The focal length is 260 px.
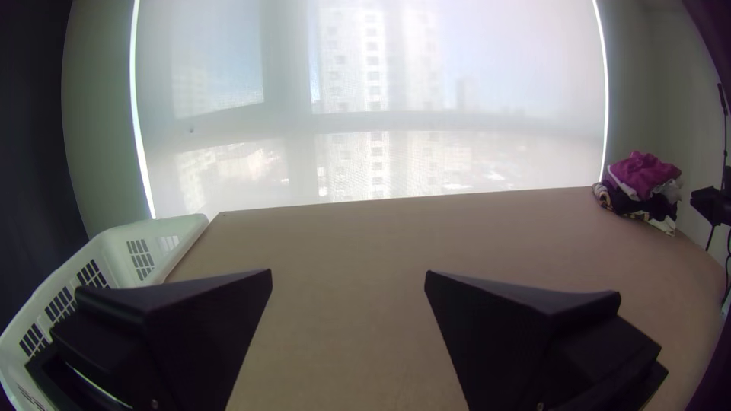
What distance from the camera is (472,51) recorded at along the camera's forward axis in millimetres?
620

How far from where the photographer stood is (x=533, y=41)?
590 millimetres

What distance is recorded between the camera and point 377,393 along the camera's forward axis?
16.3 centimetres

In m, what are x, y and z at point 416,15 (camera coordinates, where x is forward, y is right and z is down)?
(0.581, 0.198, -0.558)

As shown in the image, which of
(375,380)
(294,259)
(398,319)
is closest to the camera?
(375,380)

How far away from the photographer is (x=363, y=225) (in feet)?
1.407

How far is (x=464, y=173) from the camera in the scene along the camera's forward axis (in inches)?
30.33

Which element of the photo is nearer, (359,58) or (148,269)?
(148,269)

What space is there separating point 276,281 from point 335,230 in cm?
14.5

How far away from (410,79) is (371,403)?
733 mm

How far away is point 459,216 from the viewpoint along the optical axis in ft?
1.442

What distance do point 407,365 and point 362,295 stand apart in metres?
0.100

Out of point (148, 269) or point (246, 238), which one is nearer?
point (246, 238)

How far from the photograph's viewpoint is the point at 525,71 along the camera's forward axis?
63.5 cm

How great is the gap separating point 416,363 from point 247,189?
0.703 meters

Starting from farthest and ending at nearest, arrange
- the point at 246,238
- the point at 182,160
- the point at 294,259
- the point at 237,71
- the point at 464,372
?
the point at 182,160, the point at 237,71, the point at 246,238, the point at 294,259, the point at 464,372

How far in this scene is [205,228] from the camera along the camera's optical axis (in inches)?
17.48

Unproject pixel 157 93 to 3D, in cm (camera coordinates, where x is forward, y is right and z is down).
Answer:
(61.5, -60.7, -37.5)

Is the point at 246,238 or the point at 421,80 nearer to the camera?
the point at 246,238

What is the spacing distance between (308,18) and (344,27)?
0.104 metres

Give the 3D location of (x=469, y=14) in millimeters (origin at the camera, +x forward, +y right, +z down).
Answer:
(571, 375, -603)

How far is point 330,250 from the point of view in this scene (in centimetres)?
36.2

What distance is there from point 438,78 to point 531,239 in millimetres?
531
